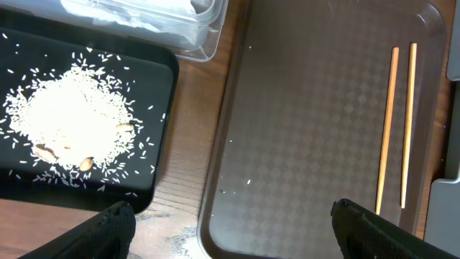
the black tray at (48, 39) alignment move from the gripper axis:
Left 21.5 cm, up 4.8 cm
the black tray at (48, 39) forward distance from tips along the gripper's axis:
21.9 cm
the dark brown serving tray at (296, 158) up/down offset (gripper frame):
Down 10.1 cm
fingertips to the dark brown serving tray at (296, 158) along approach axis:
19.5 cm
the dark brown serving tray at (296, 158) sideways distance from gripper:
Right 8.7 cm
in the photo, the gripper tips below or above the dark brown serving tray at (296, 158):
Below
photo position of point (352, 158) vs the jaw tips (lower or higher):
Higher
